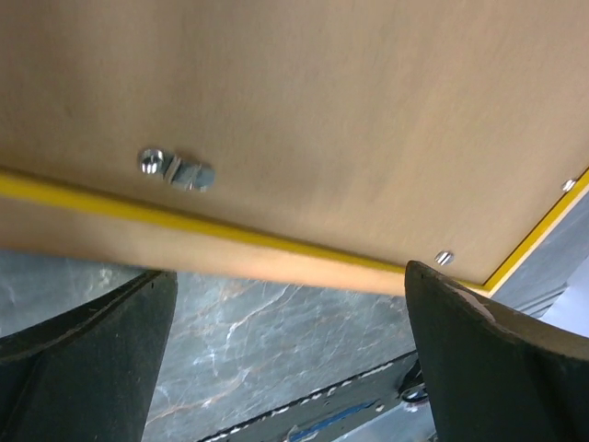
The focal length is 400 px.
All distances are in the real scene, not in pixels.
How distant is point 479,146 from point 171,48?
0.531 ft

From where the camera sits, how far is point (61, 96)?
3.66 inches

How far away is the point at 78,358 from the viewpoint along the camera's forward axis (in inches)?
3.22

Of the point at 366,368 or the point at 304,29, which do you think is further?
the point at 366,368

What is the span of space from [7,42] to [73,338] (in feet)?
0.207

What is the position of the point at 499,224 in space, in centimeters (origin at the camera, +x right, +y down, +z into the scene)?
(14.4, 0.2, 27.9)

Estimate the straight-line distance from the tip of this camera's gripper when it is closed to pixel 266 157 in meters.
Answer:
0.044

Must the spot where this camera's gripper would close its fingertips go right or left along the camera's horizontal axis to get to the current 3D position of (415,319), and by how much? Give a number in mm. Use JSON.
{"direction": "right", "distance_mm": 44}

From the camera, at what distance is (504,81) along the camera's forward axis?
181 mm

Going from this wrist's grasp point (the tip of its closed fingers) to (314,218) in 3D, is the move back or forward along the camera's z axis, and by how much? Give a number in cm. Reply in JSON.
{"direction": "forward", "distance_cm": 1.9}

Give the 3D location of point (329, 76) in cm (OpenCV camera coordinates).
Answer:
(1.1, -4.7, 12.9)

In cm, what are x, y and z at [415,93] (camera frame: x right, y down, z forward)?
(4.7, -5.0, 15.5)

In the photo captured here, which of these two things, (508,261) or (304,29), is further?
(508,261)

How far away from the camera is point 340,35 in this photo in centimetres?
12.2

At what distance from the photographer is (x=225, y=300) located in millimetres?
180

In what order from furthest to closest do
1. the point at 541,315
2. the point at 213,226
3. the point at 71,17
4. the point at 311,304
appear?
the point at 541,315, the point at 311,304, the point at 213,226, the point at 71,17

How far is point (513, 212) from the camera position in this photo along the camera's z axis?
280mm

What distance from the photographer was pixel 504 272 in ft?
1.099

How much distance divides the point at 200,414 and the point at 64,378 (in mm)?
177

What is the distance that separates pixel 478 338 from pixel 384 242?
0.123 metres

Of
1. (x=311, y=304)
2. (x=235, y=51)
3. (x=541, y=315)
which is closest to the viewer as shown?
(x=235, y=51)

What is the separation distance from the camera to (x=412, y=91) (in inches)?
6.03

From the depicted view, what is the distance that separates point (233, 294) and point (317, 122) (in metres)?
0.088

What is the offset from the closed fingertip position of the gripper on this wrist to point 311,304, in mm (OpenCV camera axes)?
(12, 28, 76)

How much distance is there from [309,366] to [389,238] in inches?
4.68

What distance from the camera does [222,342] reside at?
198 millimetres

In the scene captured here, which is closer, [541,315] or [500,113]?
[500,113]
